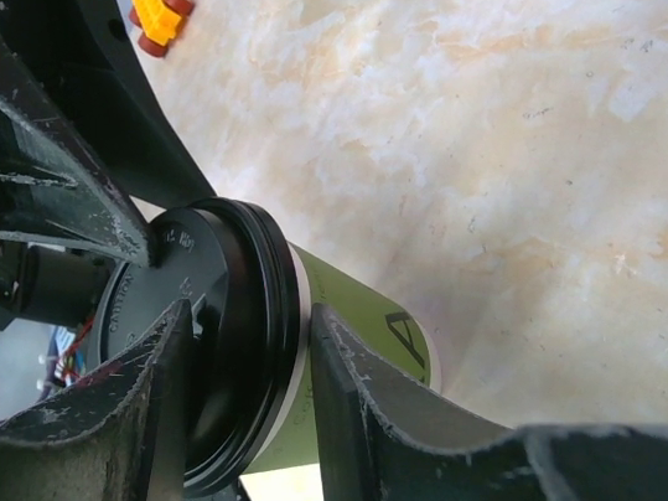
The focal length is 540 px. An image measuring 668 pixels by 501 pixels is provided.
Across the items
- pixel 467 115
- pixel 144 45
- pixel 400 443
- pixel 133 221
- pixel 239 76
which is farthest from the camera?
pixel 144 45

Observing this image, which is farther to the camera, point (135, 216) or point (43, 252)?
point (43, 252)

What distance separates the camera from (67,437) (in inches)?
2.45

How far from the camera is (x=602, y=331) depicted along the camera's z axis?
19.0 centimetres

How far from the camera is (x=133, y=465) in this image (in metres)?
0.064

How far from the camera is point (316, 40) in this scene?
1.122ft

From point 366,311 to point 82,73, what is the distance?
0.137 meters

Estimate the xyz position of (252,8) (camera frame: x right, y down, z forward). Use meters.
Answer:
(-0.064, -0.190, 0.410)

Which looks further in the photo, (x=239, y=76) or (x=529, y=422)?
(x=239, y=76)

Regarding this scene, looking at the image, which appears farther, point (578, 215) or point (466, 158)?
point (466, 158)

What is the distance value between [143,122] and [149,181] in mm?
23

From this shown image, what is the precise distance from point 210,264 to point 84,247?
0.061m

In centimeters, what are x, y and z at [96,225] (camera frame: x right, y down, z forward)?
(-8.0, -0.8, 17.2)

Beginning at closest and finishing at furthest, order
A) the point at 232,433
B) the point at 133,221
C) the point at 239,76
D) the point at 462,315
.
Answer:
the point at 232,433, the point at 133,221, the point at 462,315, the point at 239,76

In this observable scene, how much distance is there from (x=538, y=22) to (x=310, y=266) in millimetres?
152

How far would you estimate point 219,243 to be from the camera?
146 mm

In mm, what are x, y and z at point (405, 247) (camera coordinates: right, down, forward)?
(32, -1, 253)

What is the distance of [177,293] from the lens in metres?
0.154

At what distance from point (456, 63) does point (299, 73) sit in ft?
0.391

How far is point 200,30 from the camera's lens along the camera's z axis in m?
0.463

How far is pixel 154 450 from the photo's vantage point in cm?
7.5

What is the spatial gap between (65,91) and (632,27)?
0.216 meters

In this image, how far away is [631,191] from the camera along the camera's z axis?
19.6 centimetres
